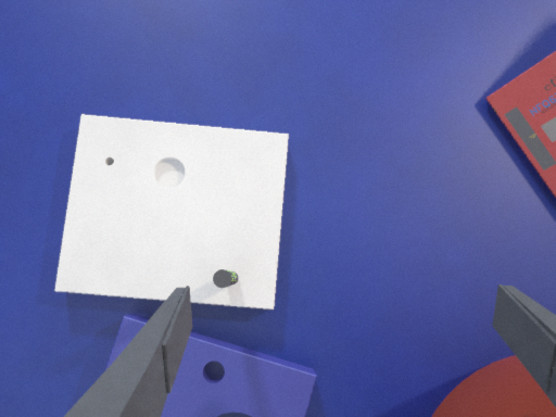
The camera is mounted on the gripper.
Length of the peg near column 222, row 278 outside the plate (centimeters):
6.3
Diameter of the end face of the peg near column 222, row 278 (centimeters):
0.6
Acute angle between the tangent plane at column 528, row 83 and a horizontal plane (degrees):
37
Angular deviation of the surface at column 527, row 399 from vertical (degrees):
7
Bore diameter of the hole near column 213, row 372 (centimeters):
1.0
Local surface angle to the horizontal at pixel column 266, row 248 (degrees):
0
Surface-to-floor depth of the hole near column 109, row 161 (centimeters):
0.6
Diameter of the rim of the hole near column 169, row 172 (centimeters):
1.5
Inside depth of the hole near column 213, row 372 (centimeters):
0.8
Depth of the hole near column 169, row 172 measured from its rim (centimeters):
0.4
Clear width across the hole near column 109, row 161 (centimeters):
0.4
